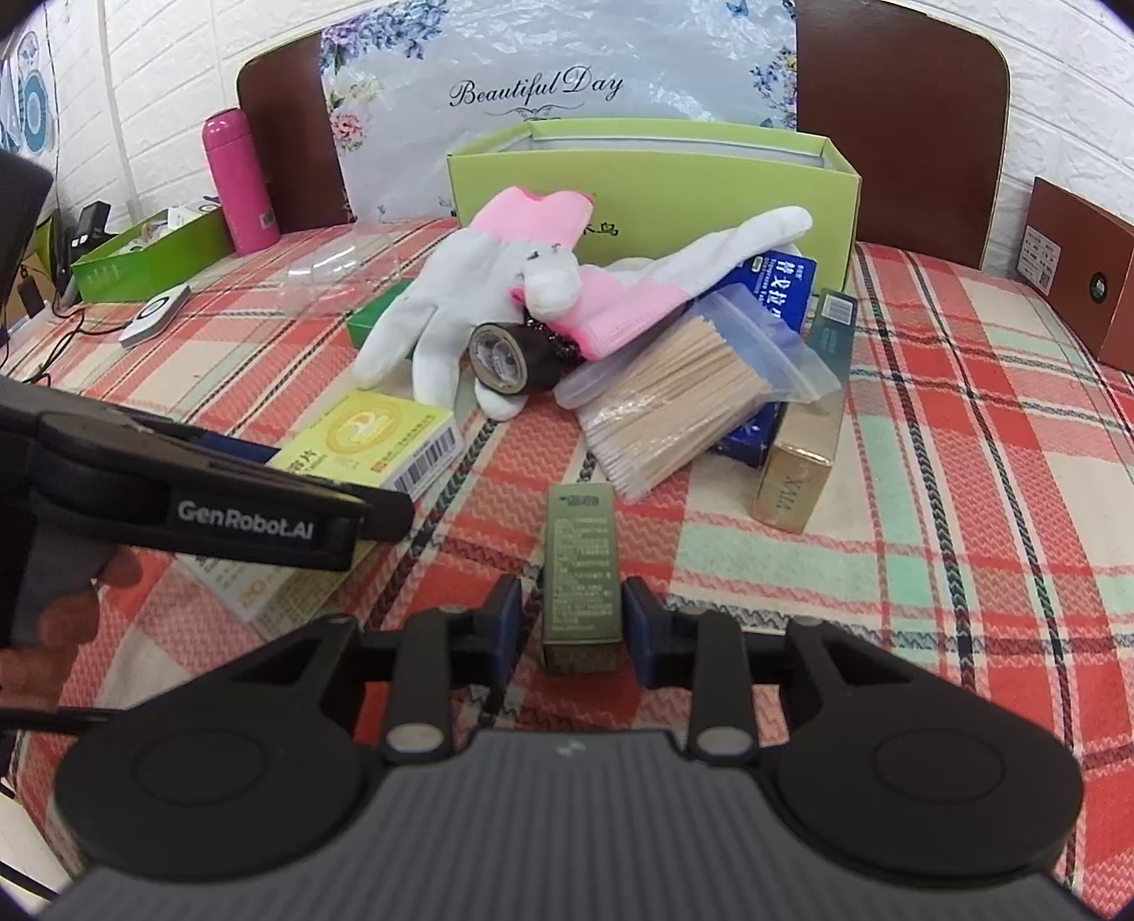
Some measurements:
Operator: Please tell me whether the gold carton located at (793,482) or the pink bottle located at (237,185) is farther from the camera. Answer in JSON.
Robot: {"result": "pink bottle"}
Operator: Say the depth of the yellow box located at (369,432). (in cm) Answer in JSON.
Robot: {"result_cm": 20.9}
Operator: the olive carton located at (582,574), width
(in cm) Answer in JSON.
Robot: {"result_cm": 2.1}
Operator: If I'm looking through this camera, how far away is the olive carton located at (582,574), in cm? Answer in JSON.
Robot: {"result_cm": 13.6}
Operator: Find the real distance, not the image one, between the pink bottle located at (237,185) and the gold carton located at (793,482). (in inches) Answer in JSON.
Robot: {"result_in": 26.1}
